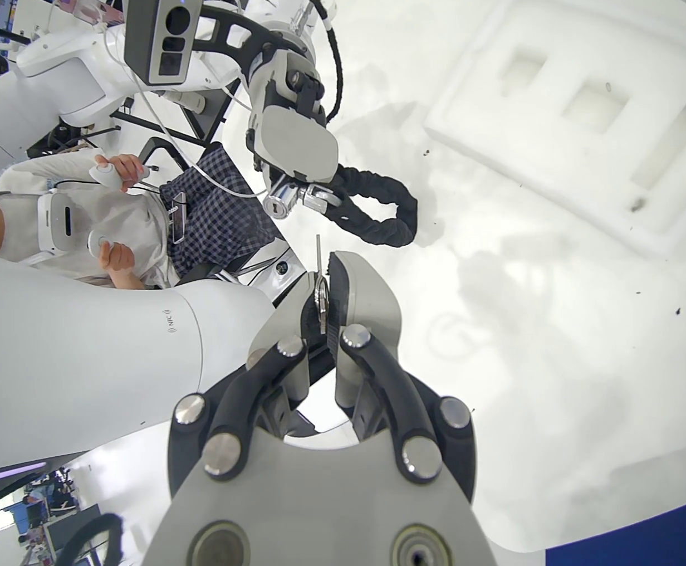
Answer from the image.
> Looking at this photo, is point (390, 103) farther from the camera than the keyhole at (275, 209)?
Yes
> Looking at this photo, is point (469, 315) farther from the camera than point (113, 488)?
No
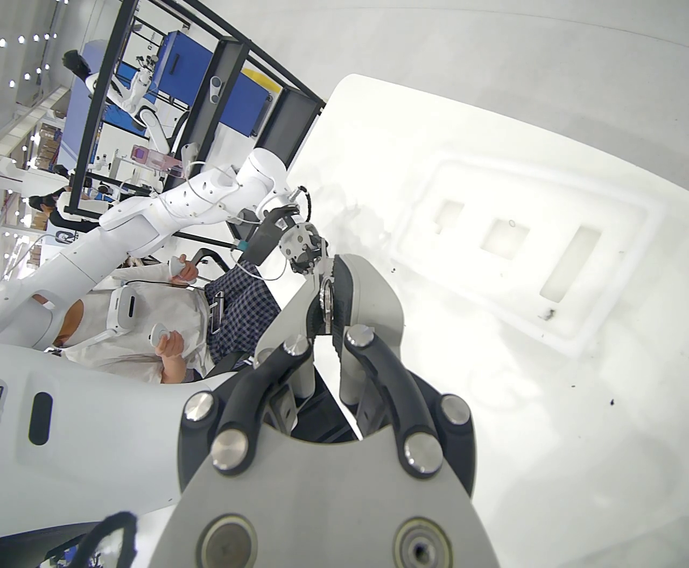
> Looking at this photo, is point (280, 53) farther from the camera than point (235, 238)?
Yes
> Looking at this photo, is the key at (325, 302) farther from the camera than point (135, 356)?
No
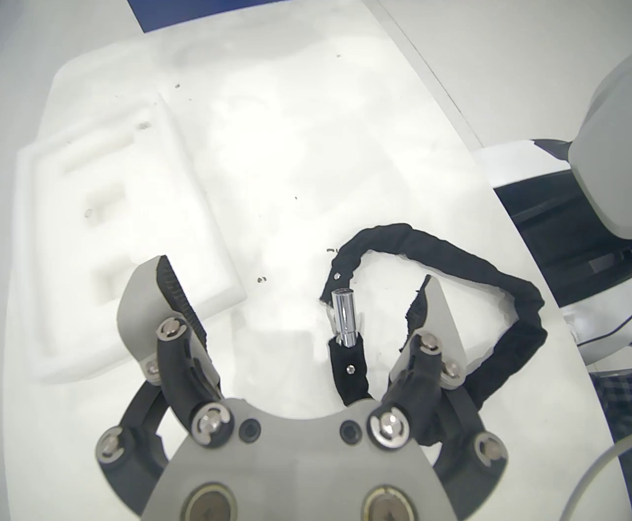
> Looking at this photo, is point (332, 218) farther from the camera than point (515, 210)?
No
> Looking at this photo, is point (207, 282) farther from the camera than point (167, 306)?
Yes
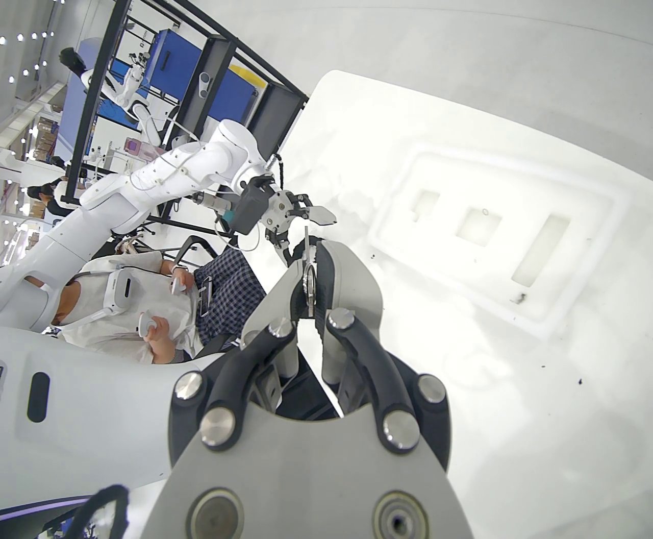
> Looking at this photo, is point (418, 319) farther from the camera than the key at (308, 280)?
Yes
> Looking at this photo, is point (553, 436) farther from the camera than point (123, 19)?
No
